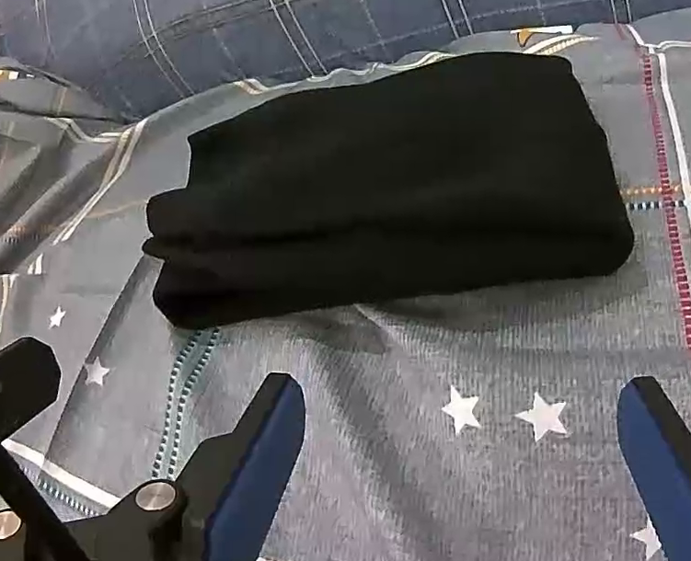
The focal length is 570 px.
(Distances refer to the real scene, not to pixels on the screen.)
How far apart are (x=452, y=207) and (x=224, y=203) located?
0.100 meters

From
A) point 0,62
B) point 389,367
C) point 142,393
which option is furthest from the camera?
point 0,62

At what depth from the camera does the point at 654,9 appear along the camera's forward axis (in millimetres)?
416

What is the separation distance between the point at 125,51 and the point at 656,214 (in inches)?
22.33

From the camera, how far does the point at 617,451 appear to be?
0.172m

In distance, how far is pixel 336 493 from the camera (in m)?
0.205

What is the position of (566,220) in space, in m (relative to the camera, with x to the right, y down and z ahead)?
(0.082, -0.022, 0.201)

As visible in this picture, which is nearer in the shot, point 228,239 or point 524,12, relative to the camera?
point 228,239

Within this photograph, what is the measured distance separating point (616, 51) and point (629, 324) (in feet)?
0.783

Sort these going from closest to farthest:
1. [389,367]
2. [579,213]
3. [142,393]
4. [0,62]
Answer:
[579,213] < [389,367] < [142,393] < [0,62]

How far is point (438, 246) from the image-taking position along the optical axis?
0.708ft

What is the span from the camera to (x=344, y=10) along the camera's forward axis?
1.626 feet

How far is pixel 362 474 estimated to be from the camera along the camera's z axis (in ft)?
0.674

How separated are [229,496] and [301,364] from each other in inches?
6.31

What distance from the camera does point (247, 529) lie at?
8.7cm

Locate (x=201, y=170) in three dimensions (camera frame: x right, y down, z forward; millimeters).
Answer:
(-78, -56, 292)

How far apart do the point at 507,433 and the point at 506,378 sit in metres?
0.022

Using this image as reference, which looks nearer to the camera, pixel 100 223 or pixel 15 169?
pixel 100 223

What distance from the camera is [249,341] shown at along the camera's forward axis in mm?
266

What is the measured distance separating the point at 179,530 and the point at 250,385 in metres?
0.172

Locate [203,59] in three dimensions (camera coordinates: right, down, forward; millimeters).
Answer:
(-157, -226, 555)

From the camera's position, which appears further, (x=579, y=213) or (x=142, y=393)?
(x=142, y=393)

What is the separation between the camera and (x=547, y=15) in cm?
45.2
